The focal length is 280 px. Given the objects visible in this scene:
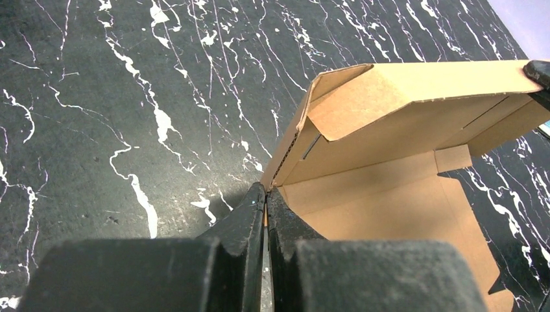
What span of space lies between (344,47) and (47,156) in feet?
1.035

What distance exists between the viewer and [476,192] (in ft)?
1.137

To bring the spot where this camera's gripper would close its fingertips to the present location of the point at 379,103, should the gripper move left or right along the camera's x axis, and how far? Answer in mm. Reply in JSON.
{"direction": "right", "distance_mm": 51}

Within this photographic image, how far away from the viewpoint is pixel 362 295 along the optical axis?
0.030 meters

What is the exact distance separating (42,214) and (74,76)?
10.2 centimetres

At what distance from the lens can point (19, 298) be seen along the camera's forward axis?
153 millimetres

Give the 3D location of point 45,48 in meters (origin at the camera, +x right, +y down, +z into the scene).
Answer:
(-0.165, -0.081, 0.204)

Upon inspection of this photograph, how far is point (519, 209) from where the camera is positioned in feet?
1.218

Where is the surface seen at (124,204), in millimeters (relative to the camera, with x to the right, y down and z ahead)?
(-99, 31, 189)

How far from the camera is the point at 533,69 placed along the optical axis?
0.545 feet

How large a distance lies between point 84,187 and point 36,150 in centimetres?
3.8

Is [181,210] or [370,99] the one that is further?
[181,210]

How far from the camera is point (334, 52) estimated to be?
1.084 ft

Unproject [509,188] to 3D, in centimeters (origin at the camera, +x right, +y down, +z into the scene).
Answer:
(32.7, 4.1, 37.7)

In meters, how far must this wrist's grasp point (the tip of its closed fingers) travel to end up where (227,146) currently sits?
0.095

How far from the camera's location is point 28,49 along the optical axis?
19.9cm

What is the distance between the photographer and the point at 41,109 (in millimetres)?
189

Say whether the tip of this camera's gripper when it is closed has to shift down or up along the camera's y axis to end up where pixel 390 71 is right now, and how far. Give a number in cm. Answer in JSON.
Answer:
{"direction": "up", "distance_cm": 5.8}

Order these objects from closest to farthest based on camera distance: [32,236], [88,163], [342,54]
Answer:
[32,236] → [88,163] → [342,54]

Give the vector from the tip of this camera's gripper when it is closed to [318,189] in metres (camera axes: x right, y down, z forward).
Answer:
(0.045, 0.010, 0.101)

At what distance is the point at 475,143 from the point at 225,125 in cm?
27.4

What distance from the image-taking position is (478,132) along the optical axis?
29.2 cm

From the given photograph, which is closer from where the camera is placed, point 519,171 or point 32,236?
point 32,236

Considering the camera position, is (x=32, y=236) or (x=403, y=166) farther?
(x=403, y=166)

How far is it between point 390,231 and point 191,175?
19.2cm

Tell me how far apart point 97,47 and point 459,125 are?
0.314 metres

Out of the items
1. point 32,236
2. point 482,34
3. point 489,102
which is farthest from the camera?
point 482,34
